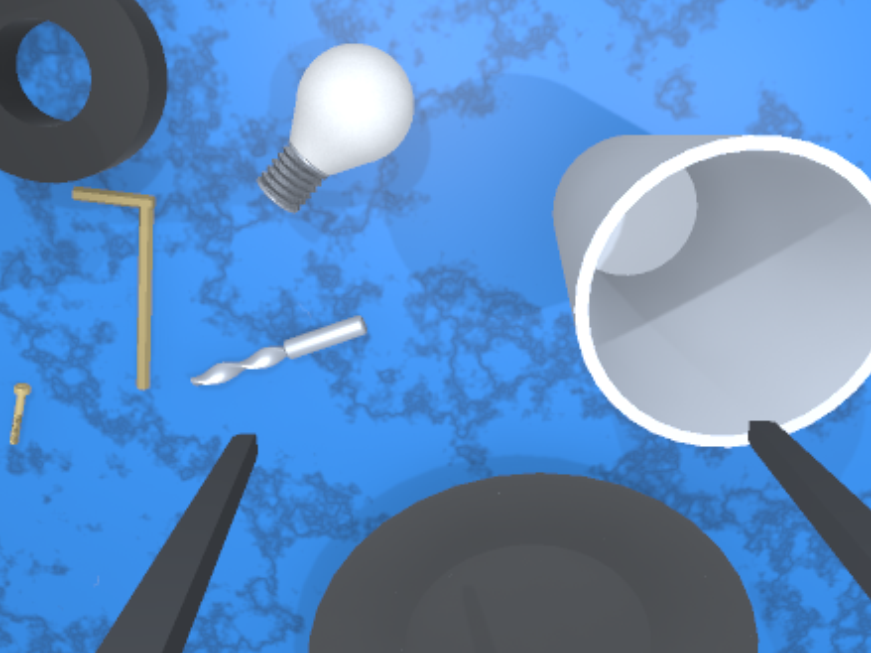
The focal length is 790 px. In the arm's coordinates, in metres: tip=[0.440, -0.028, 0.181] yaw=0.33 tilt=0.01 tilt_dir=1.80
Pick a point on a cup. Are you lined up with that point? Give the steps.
Cup: at (727, 278)
Going straight down, the gripper lands at: (457, 218)
Offset right in the picture ~ 0.080 m
Offset up in the picture ~ -0.013 m
Picture right, in the arm's axes = (cos(yaw), sin(yaw)) = (cos(0.33), sin(0.33)) = (0.946, 0.324)
Picture up, in the arm's axes = (-sin(yaw), cos(yaw)) = (-0.324, 0.946)
Move = offset right * picture right + offset up * picture up = 0.080 * (0.946, 0.324) + (-0.013) * (-0.324, 0.946) = (0.080, 0.014) m
Goal = tip + move = (0.440, -0.028) + (0.080, 0.014) = (0.520, -0.014) m
Length of the move = sqrt(0.080**2 + 0.014**2) = 0.081 m
Lined up (within 0.02 m)? 0.081 >= 0.02, so no
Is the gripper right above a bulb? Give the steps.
Bulb: at (340, 122)
Going straight down, the gripper lands at: (457, 218)
Offset right in the picture ~ -0.034 m
Offset up in the picture ~ 0.037 m
Picture right, in the arm's axes = (cos(yaw), sin(yaw)) = (cos(0.33), sin(0.33)) = (0.946, 0.324)
Picture up, in the arm's axes = (-sin(yaw), cos(yaw)) = (-0.324, 0.946)
Move = offset right * picture right + offset up * picture up = -0.034 * (0.946, 0.324) + 0.037 * (-0.324, 0.946) = (-0.044, 0.024) m
Goal = tip + move = (0.440, -0.028) + (-0.044, 0.024) = (0.396, -0.004) m
Length of the move = sqrt((-0.044)**2 + 0.024**2) = 0.050 m
Lined up (within 0.02 m)? 0.050 >= 0.02, so no
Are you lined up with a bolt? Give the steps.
Bolt: at (18, 409)
Going straight down, the gripper lands at: (457, 218)
Offset right in the picture ~ -0.162 m
Offset up in the picture ~ -0.066 m
Picture right, in the arm's axes = (cos(yaw), sin(yaw)) = (cos(0.33), sin(0.33)) = (0.946, 0.324)
Picture up, in the arm's axes = (-sin(yaw), cos(yaw)) = (-0.324, 0.946)
Move = offset right * picture right + offset up * picture up = -0.162 * (0.946, 0.324) + (-0.066) * (-0.324, 0.946) = (-0.132, -0.115) m
Goal = tip + move = (0.440, -0.028) + (-0.132, -0.115) = (0.308, -0.143) m
Length of the move = sqrt((-0.132)**2 + (-0.115)**2) = 0.175 m
Lined up (within 0.02 m)? 0.175 >= 0.02, so no
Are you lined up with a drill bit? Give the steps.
Drill bit: at (288, 350)
Going straight down, the gripper lands at: (457, 218)
Offset right in the picture ~ -0.060 m
Offset up in the picture ~ -0.044 m
Picture right, in the arm's axes = (cos(yaw), sin(yaw)) = (cos(0.33), sin(0.33)) = (0.946, 0.324)
Picture up, in the arm's axes = (-sin(yaw), cos(yaw)) = (-0.324, 0.946)
Move = offset right * picture right + offset up * picture up = -0.060 * (0.946, 0.324) + (-0.044) * (-0.324, 0.946) = (-0.043, -0.061) m
Goal = tip + move = (0.440, -0.028) + (-0.043, -0.061) = (0.397, -0.089) m
Length of the move = sqrt((-0.043)**2 + (-0.061)**2) = 0.075 m
Lined up (within 0.02 m)? 0.075 >= 0.02, so no
